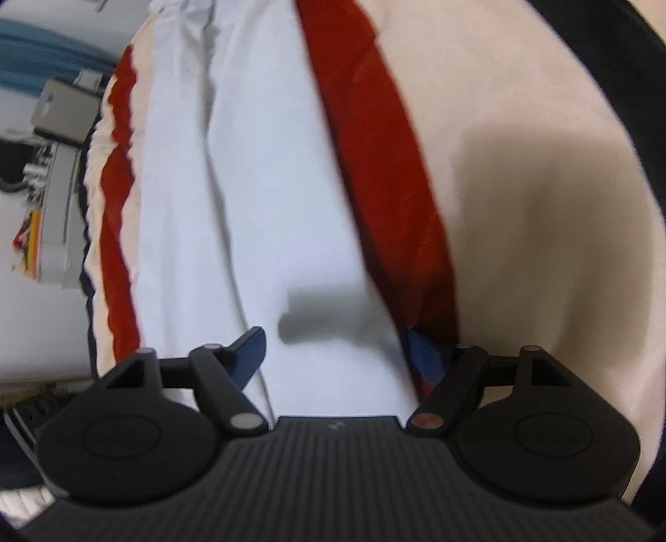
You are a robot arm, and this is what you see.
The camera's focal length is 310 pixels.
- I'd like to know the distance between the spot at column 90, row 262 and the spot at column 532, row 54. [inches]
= 23.0
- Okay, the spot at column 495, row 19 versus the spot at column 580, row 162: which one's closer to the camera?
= spot at column 580, row 162
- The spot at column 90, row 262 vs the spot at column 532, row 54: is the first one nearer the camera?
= Nope.
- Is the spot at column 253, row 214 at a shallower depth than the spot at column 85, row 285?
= Yep.
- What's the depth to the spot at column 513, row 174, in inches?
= 4.5
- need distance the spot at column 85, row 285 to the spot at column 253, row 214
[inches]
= 17.8
